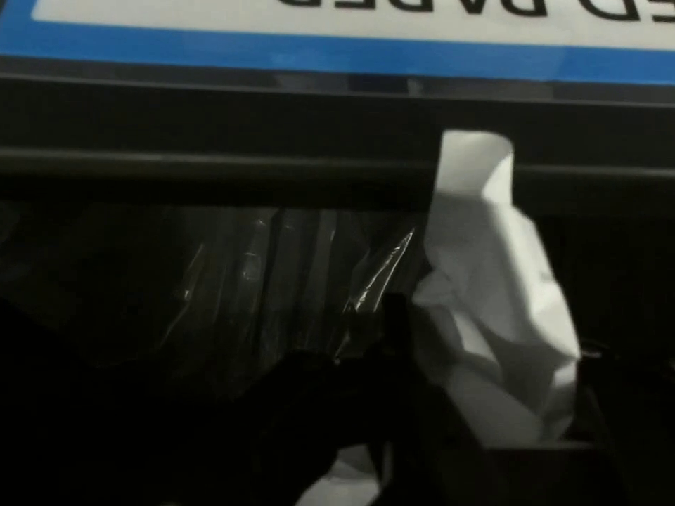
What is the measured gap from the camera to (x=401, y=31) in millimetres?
121

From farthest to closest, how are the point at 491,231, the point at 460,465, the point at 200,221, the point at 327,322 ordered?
the point at 327,322 → the point at 200,221 → the point at 491,231 → the point at 460,465

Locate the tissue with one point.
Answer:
(504,301)

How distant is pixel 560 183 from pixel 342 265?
0.39 metres

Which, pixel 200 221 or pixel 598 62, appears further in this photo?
pixel 200 221

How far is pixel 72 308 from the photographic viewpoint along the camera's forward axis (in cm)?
26.2

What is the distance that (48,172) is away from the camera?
0.11 meters

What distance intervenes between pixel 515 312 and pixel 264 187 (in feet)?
0.19

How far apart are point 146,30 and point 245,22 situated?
0.02 meters

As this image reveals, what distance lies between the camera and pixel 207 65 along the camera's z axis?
0.12 metres

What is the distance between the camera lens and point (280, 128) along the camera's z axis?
0.357ft

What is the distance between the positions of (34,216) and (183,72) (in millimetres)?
127

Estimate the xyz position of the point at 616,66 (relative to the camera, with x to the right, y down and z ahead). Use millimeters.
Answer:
(65, -44, 117)

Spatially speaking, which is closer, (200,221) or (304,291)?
(200,221)

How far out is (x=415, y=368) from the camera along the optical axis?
119 mm

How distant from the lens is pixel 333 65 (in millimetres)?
116

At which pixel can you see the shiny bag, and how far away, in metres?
[293,268], 0.488 metres

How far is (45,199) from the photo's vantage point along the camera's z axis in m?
0.12

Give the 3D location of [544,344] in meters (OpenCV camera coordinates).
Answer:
(0.040, 0.018, 0.098)
